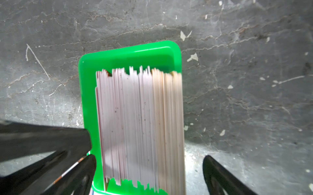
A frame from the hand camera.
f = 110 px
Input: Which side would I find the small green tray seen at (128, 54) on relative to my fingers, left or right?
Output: Left.
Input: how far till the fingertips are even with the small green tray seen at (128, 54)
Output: 0.036 m.
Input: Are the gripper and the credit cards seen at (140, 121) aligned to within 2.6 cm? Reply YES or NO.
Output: NO.
